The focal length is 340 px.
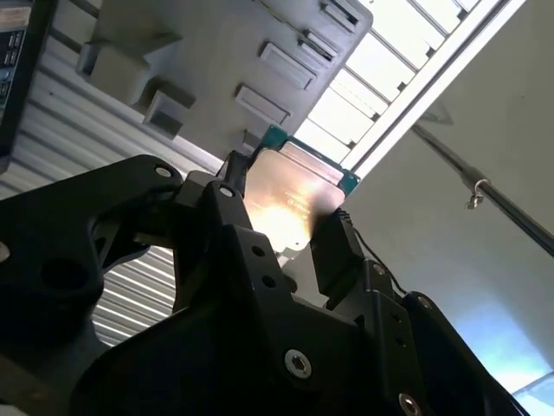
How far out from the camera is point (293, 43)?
1.079ft

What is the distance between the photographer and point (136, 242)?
9.9 centimetres

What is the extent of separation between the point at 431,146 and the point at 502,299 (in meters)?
1.43

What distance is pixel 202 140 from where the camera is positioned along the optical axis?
1.254 feet

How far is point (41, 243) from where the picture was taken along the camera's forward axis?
2.52 inches

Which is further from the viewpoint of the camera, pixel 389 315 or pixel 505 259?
pixel 505 259

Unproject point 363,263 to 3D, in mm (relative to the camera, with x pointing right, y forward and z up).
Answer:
(31, 120, -19)

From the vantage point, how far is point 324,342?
78mm

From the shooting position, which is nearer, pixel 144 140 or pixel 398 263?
pixel 144 140

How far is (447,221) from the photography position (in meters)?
1.44

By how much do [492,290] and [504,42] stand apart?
1.14 m

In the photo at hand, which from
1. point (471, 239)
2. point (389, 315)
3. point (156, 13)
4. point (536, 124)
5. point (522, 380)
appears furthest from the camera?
point (522, 380)

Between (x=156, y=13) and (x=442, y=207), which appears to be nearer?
(x=156, y=13)

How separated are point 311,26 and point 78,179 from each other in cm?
29.9

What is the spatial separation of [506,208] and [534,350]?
2040mm

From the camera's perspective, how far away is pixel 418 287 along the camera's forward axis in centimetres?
164.8

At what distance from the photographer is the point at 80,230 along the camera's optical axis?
2.80 inches

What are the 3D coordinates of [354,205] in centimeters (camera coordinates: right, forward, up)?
(32.1, 140.9, 0.7)

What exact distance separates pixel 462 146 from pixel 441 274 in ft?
2.10

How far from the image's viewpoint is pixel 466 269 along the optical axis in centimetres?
157.9

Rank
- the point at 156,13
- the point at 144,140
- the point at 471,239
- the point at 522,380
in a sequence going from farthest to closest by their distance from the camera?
1. the point at 522,380
2. the point at 471,239
3. the point at 144,140
4. the point at 156,13

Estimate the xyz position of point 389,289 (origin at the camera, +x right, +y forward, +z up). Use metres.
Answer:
(0.036, 0.109, -0.026)

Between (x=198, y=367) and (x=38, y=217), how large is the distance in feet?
0.14
